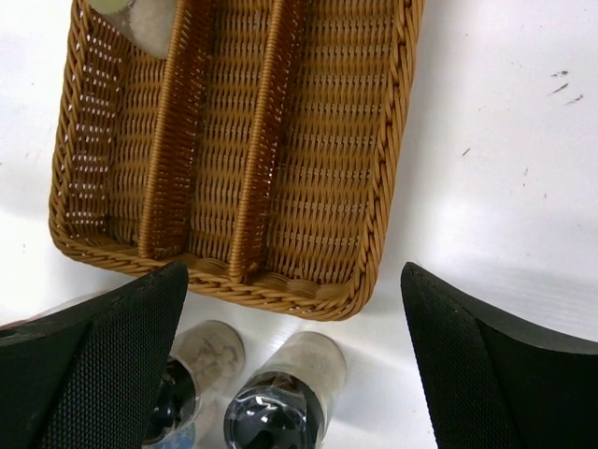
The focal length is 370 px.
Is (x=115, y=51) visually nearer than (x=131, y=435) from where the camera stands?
No

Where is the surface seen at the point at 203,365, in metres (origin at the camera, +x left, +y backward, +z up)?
(0.081, -0.283, -0.111)

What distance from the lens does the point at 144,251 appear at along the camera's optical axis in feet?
0.99

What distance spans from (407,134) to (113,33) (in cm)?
29.0

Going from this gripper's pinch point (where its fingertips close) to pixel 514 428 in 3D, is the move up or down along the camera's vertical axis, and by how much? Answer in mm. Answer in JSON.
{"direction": "down", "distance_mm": 21}

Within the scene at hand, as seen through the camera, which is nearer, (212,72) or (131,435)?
(131,435)

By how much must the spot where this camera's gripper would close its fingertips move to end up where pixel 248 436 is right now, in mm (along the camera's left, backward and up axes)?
(31, -75, -113)

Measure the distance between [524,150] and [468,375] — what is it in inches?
9.93

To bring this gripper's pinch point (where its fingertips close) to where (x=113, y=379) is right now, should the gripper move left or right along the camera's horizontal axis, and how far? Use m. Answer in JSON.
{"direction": "left", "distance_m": 0.044}

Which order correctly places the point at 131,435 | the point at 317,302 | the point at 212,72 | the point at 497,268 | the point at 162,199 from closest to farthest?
the point at 131,435 → the point at 317,302 → the point at 497,268 → the point at 162,199 → the point at 212,72

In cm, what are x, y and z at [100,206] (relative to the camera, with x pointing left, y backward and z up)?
(20.6, -36.2, 1.5)

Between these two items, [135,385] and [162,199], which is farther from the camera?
[162,199]

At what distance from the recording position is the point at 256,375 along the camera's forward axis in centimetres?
24.7

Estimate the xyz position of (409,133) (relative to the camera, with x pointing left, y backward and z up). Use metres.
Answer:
(-0.085, -0.304, 0.073)

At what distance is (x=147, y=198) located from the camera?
0.973 feet

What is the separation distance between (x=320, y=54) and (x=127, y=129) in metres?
0.20

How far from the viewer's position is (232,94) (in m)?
0.34

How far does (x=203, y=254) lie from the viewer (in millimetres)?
345

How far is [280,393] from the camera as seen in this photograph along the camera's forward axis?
0.22 meters

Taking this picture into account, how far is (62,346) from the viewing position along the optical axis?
74 millimetres

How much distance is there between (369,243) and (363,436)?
7.27 inches

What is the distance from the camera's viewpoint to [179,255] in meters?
0.34

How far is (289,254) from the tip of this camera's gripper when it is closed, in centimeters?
17.3

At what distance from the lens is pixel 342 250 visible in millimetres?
309

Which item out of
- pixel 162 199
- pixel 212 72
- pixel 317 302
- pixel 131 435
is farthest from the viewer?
pixel 212 72

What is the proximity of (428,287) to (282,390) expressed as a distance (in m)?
0.15

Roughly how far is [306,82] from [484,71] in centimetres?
14.4
